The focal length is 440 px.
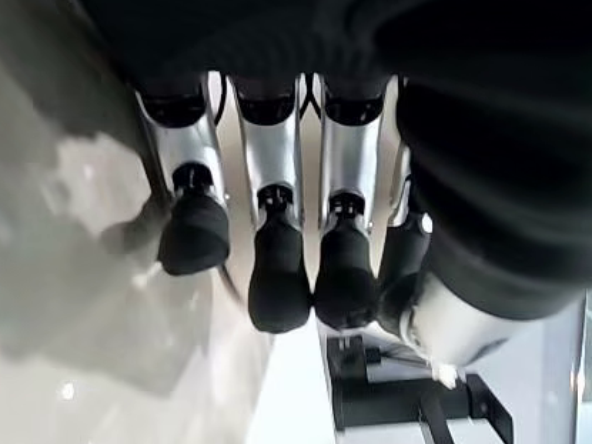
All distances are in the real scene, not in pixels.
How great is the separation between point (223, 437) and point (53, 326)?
0.09 m

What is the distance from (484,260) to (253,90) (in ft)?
0.22

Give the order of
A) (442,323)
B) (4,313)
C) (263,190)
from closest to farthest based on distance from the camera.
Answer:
(4,313) < (442,323) < (263,190)

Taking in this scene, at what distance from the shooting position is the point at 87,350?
0.08m

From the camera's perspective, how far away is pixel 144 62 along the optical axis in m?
0.08

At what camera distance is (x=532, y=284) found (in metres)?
0.07

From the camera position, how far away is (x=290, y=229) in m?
0.13

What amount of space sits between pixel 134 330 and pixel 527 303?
7.8 cm

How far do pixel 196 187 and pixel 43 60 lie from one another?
0.142 feet

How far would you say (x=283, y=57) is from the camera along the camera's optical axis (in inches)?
2.78

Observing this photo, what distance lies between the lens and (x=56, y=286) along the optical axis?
74 millimetres

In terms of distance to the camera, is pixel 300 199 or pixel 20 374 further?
pixel 300 199

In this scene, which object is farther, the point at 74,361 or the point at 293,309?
the point at 293,309

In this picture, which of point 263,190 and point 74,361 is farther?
point 263,190

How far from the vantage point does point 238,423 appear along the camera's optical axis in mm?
159

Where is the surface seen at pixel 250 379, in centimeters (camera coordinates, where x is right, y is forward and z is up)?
(-1.9, 17.8, -6.5)

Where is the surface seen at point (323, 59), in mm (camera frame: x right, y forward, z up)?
(4, 69, 24)

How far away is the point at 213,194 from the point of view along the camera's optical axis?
0.377 ft

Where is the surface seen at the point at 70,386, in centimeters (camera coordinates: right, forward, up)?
(-3.8, 7.5, -2.8)

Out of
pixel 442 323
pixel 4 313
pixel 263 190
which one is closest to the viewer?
pixel 4 313

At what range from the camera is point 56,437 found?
0.229 ft
